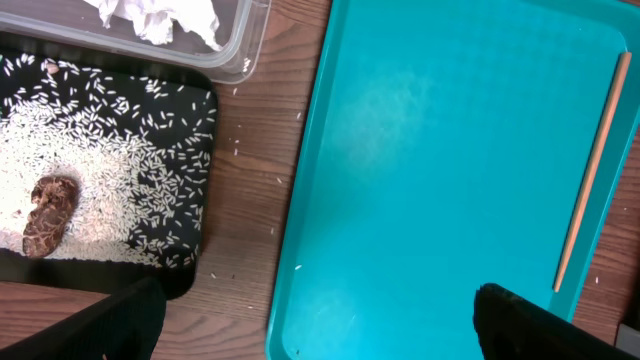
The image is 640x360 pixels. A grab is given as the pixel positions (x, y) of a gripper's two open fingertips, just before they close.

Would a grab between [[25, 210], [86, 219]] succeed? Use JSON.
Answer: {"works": true}

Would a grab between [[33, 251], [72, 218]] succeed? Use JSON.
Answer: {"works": false, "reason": "finger_hits_object"}

